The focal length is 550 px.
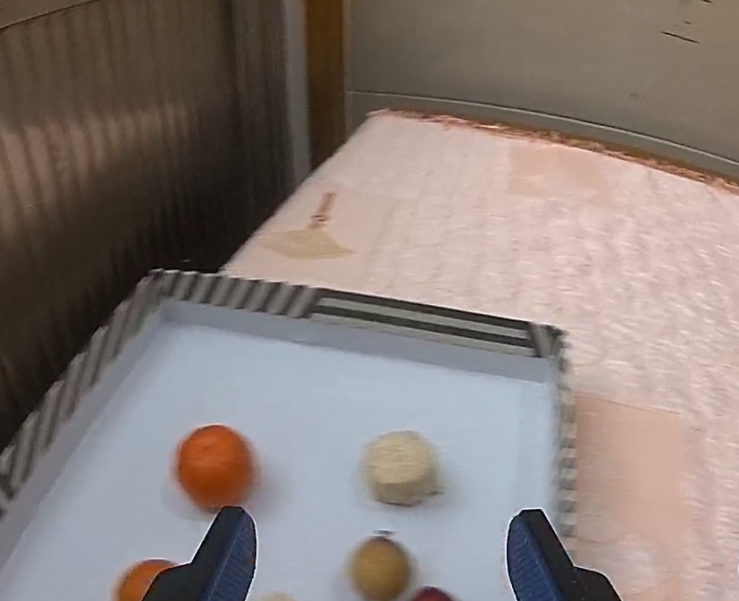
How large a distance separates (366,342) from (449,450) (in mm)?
74

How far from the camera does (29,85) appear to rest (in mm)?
310

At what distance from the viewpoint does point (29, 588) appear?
0.170 metres

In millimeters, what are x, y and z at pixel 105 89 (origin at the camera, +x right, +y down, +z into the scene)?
(-212, -179, 391)

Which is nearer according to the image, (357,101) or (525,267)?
(525,267)

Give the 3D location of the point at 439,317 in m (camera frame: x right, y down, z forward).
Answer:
(0.034, 0.008, 0.268)

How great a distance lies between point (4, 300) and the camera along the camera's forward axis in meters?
0.326

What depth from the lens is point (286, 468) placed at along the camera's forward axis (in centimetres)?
22.8

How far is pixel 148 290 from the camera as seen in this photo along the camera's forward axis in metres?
0.285

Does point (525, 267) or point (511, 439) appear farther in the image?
point (525, 267)

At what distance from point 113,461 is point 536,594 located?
20.6 centimetres

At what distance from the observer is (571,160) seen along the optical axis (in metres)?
0.547

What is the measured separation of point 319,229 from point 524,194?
0.617 feet

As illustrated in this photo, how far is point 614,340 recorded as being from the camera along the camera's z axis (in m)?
0.306

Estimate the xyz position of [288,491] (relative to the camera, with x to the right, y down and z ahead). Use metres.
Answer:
(-0.034, 0.079, 0.218)

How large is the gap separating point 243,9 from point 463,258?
40.3 centimetres

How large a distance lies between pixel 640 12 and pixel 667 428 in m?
0.619

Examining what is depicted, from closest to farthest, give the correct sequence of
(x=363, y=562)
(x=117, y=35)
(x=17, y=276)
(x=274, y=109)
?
(x=363, y=562) → (x=17, y=276) → (x=117, y=35) → (x=274, y=109)

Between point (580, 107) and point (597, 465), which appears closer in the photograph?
point (597, 465)

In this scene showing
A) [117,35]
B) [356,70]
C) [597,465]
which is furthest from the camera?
[356,70]

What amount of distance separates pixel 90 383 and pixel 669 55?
766 millimetres

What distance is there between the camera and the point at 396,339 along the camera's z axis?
0.279m

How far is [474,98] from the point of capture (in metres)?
0.750
